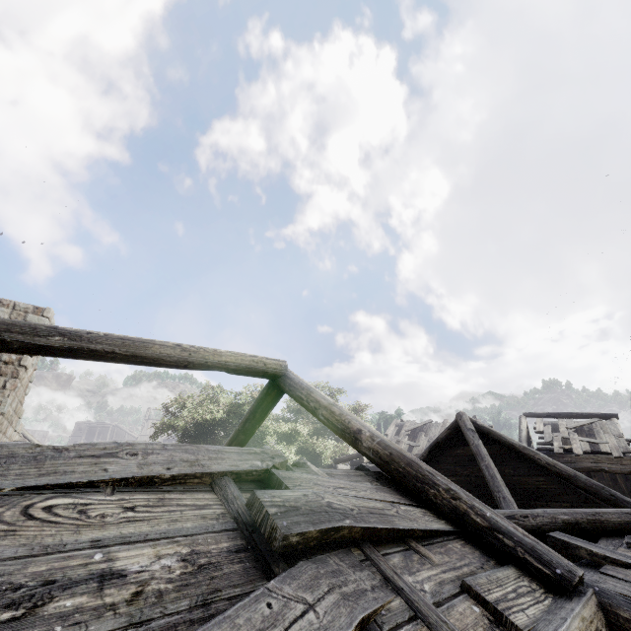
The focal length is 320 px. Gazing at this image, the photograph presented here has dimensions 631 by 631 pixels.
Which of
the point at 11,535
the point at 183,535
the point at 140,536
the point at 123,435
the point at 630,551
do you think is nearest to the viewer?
the point at 11,535

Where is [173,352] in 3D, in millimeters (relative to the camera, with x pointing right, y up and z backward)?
(-2397, -622, -5309)

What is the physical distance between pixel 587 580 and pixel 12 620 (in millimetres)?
4542

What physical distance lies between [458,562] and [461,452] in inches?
432

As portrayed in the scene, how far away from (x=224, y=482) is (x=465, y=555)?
7.90 ft

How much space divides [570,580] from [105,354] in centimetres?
602

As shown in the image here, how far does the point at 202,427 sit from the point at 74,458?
22816 millimetres

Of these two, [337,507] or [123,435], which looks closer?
[337,507]

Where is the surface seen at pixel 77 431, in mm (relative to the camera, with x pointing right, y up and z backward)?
(-47710, -23213, -63219)

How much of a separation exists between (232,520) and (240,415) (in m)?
21.3

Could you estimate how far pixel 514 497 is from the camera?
10.7 metres

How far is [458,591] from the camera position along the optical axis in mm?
2416

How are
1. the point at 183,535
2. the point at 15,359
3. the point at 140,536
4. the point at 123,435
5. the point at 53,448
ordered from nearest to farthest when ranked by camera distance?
the point at 140,536 < the point at 183,535 < the point at 53,448 < the point at 15,359 < the point at 123,435

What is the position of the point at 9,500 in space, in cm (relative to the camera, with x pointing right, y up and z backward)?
(-167, -101, -172)

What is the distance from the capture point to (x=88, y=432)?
6481 cm

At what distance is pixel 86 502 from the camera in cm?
190

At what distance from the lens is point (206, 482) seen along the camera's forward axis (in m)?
2.57

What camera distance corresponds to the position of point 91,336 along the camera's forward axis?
4.64 m

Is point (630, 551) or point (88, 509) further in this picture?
point (630, 551)

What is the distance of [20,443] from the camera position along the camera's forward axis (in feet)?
6.82

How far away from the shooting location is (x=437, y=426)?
24594mm

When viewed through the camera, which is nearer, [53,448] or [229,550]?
[229,550]

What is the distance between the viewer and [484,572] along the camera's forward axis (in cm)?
270
